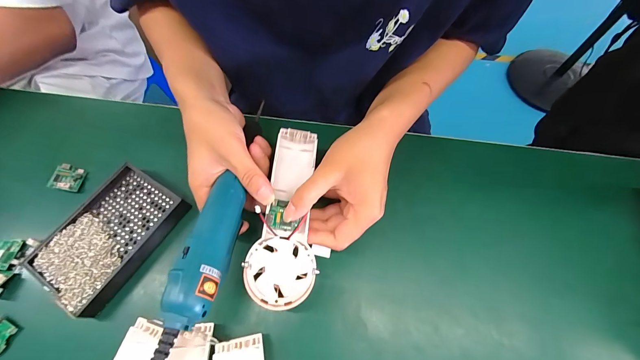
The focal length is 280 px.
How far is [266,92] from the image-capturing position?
0.367 m

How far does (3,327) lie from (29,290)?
36 millimetres

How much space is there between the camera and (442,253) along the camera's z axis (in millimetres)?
299

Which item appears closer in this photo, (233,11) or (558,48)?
(233,11)

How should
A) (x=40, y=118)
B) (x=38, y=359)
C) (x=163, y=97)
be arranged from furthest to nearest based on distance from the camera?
(x=163, y=97)
(x=40, y=118)
(x=38, y=359)

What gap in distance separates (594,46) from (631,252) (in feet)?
3.996

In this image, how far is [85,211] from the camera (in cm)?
30.7

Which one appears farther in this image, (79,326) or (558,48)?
(558,48)

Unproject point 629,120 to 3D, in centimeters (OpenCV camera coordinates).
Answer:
(34.4, -6.6, 31.3)

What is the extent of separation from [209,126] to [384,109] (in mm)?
167

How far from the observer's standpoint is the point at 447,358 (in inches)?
10.07

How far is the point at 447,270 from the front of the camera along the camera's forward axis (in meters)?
0.291

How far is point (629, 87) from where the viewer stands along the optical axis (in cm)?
31.2

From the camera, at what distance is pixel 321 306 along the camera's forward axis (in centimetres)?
28.3

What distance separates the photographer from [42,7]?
16.48 inches

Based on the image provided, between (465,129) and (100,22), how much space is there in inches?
63.09

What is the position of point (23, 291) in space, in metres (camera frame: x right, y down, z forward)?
(-0.310, 0.117, 0.294)

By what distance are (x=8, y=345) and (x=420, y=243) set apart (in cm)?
41.3

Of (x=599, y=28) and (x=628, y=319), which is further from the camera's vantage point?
(x=599, y=28)

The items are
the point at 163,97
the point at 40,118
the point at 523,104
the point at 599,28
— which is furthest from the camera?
the point at 523,104

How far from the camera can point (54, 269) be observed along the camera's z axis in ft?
0.901

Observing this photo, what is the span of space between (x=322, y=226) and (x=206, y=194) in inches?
4.62

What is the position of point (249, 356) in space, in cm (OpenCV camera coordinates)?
(-5.9, 15.0, 23.9)
